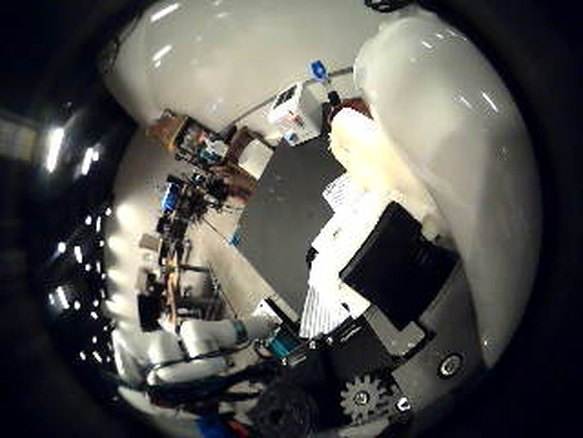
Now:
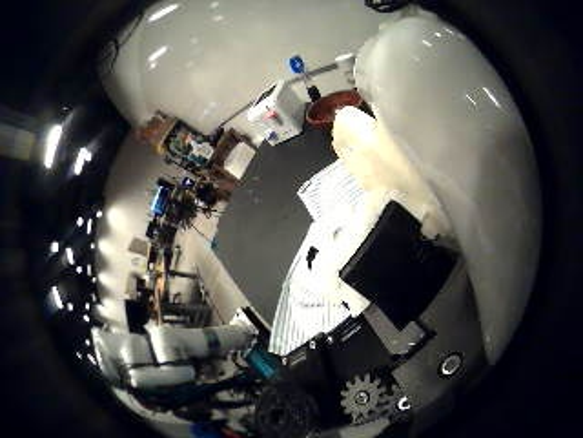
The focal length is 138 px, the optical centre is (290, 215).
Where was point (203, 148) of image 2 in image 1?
[217, 146]
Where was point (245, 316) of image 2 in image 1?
[268, 306]
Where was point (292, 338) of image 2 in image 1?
[320, 323]
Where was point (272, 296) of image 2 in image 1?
[301, 286]
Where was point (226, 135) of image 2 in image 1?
[239, 133]
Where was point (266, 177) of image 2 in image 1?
[289, 177]
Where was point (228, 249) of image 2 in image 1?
[253, 245]
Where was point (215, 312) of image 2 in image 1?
[228, 305]
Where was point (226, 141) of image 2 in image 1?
[240, 139]
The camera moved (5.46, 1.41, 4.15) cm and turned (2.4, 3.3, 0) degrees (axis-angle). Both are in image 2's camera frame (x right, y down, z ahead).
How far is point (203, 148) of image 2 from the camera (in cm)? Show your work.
Same point in image 1: (217, 146)
Lens distortion: too large to triangulate
Depth by eye ≈ 100.0 cm
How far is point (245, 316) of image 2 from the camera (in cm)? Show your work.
Same point in image 1: (268, 306)
Lens distortion: too large to triangulate
Depth by eye ≈ 42.1 cm
